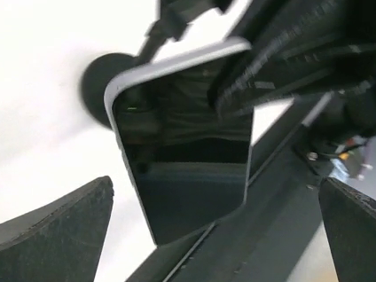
For the fingertips to be even with the phone at pixel (x=187, y=147), the arm must advance 0.03 metres.
